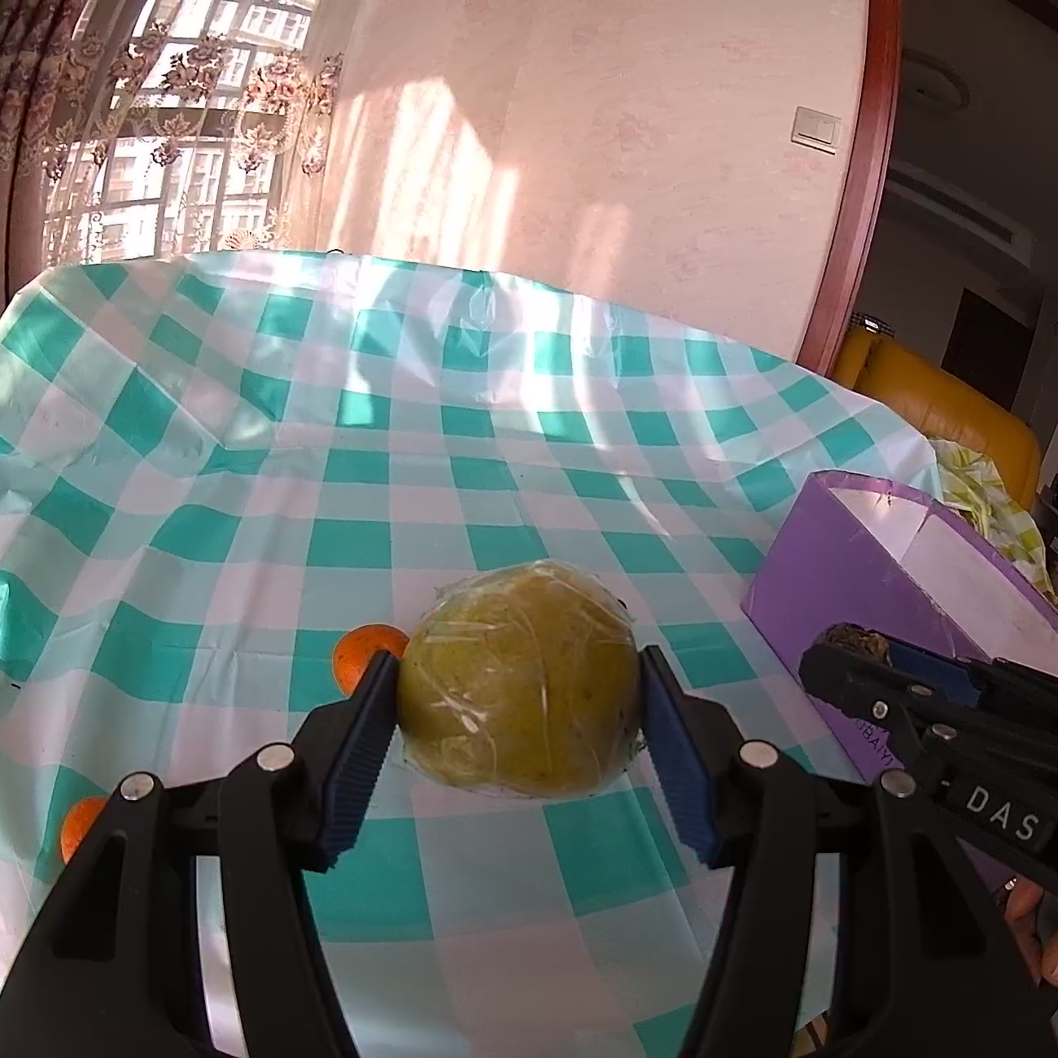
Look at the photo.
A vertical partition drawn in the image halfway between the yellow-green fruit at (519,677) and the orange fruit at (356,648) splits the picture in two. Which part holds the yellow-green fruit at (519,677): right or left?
right

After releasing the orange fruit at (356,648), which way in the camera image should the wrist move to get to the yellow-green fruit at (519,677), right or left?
right

